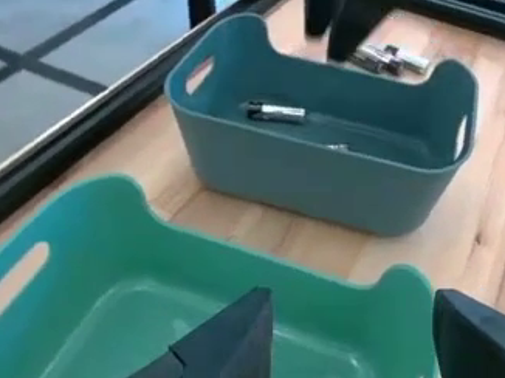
Which way does the teal bin @ (357, 168) travel if it's shoved outward, away from the photo's middle, left or right?
right

If you kept only the pixel columns with index below width / 2, would the part of the teal bin @ (357, 168) still be visible?
no

